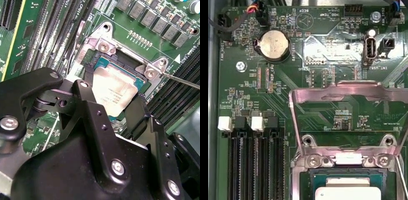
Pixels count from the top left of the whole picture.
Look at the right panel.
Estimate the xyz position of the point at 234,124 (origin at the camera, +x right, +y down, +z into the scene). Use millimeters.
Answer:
(-47, 16, 156)

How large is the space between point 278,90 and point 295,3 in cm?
7.1

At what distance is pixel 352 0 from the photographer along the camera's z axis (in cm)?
18.2

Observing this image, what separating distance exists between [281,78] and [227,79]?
0.038 meters

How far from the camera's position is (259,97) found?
168 millimetres

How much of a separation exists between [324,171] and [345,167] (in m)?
0.014

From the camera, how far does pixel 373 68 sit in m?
0.162

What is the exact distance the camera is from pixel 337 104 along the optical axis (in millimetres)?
161

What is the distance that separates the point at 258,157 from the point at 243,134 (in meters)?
0.019

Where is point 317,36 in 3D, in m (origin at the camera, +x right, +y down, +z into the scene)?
(0.007, -0.045, 0.168)

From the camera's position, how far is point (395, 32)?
0.163m

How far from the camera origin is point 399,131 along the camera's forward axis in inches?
6.09

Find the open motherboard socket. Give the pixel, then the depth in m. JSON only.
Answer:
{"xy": [346, 176], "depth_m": 0.149}

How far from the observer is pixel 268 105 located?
16.6 centimetres

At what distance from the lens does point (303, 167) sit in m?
0.157
